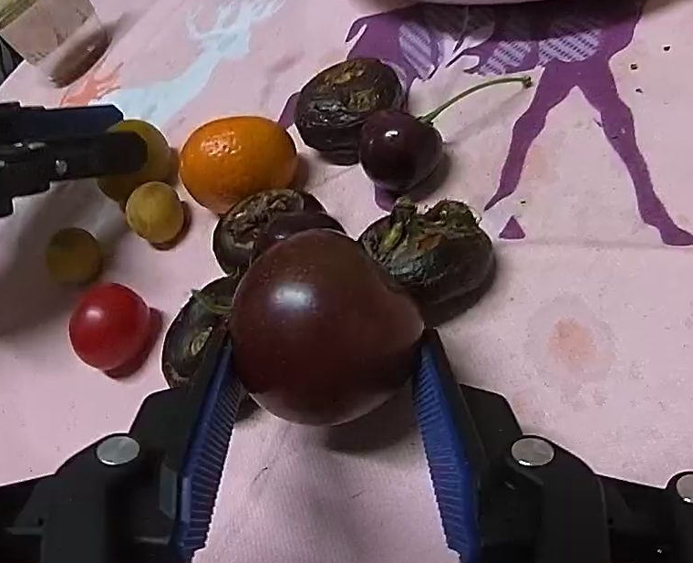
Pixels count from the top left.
Between the surface at <612, 385> and the surface at <4, 476>, how much farther out is the latter in centimeters? No need to be exact. Reply in plain English.

The surface at <4, 476> is 6 cm farther back.

Estimate the real-world distance between the surface at <4, 476> and the surface at <450, 499>. (in centimeters) No need to be exact. Reply in plain English.

I'd say 18 cm.

How far is the surface at <612, 385> to the surface at <78, 404> in centimeters? No need to be exact. Reply in plain English.

About 18 cm.

I want to know how far the surface at <592, 117> is from the camera. (in centimeters) No need to be exact. Reply in plain English.

Roughly 17 cm from the viewpoint.

Checking: how far is the surface at <450, 499> from my camera right now in centimeters? No need to be exact. Reply in plain English.

Around 8 cm.

For this image, is the camera closer to the surface at <234, 548> or not, when compared with the surface at <36, 211>? Yes or no?

yes

What depth would a depth sensor at the camera report for the surface at <78, 404> in centimeters? No need to be exact. Reply in plain English.

About 19 cm from the camera.

The surface at <592, 117> to the surface at <234, 548>, how far in centimeters? No need to be exact. Reply in plain English.

About 17 cm apart.

